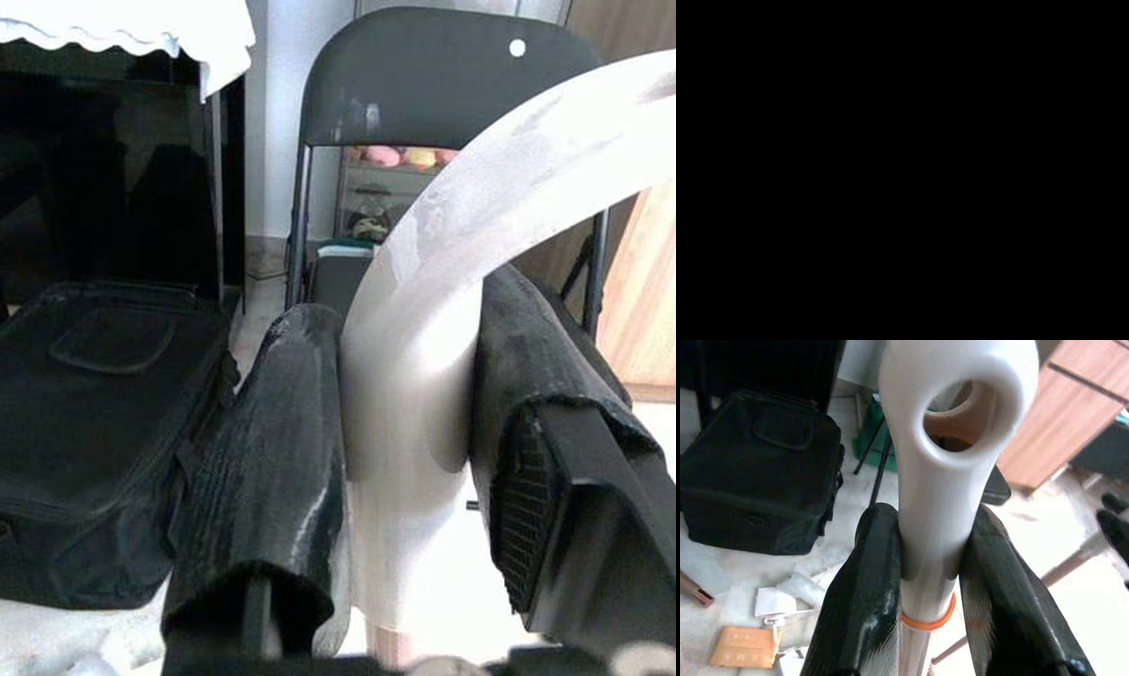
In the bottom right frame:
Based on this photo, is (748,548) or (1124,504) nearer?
(1124,504)

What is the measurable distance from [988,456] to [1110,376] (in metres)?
1.473

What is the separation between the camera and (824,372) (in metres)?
0.981

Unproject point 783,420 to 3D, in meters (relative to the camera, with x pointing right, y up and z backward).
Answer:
(-0.393, 0.297, -0.910)

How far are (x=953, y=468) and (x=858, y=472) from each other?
1139 millimetres

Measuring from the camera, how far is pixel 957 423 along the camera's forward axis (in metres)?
0.064

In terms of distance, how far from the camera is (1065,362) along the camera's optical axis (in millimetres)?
1064

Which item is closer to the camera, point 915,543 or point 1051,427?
point 915,543

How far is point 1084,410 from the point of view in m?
1.261

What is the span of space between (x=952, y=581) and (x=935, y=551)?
0.020 m

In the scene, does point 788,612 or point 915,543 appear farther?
point 788,612

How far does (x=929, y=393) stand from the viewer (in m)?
0.063

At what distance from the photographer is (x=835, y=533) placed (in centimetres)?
97.0

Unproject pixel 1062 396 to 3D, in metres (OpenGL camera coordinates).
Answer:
(0.669, 0.492, -1.187)

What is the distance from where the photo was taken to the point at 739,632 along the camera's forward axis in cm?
68.4

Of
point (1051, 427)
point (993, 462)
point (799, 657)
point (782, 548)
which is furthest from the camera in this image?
point (1051, 427)

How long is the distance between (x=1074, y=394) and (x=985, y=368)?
1.411m

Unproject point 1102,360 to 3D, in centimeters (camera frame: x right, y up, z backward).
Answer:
(76.3, 59.1, -108.2)

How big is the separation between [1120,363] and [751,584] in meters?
1.541

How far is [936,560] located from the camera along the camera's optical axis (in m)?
0.080

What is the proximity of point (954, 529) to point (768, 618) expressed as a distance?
0.809m

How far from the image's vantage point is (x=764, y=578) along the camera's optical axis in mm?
804

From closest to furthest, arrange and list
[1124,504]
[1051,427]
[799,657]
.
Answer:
[1124,504] < [799,657] < [1051,427]
